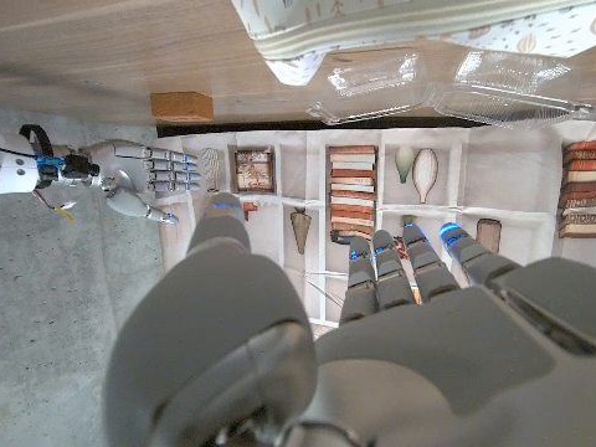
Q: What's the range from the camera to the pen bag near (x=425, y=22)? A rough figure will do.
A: approximately 13 centimetres
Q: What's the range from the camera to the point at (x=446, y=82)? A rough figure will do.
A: approximately 35 centimetres
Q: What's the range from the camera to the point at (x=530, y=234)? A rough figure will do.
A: approximately 57 centimetres
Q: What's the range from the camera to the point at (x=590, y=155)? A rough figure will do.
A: approximately 53 centimetres
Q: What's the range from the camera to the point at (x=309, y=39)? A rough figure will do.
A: approximately 15 centimetres
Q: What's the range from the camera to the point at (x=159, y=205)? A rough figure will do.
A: approximately 102 centimetres
